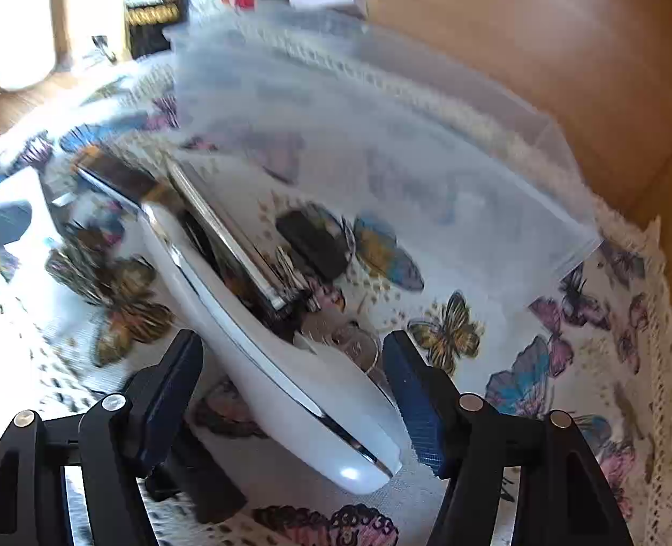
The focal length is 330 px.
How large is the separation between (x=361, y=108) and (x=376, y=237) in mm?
71

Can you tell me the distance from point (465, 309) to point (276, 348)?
0.12 meters

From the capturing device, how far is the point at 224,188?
0.17m

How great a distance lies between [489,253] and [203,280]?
0.14 m

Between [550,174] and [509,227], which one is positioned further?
[550,174]

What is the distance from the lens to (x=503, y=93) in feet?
0.72

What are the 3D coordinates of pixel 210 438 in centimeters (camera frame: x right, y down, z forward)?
(-4.4, 6.2, 10.6)

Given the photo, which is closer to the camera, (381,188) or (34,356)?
(34,356)

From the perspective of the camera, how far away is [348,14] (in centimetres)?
28.1

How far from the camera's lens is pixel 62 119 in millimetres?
168

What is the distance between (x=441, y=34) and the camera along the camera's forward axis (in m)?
0.30

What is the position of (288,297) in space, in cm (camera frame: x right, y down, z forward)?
(-2.0, 1.0, 13.6)

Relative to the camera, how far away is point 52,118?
0.546ft

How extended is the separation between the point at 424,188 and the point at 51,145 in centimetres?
24.1

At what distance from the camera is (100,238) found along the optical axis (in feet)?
0.45

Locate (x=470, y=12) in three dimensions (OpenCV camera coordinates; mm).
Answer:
(164, -284, 262)

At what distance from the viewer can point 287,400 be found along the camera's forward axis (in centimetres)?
8.7

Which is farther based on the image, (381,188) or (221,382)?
(381,188)

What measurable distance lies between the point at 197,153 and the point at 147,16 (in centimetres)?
20.5

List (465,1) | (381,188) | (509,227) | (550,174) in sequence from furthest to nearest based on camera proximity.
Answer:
1. (465,1)
2. (550,174)
3. (381,188)
4. (509,227)

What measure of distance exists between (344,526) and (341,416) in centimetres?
6.0

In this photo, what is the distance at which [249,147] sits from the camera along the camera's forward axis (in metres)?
0.18

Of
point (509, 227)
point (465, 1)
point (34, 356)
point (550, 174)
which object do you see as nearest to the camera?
point (34, 356)
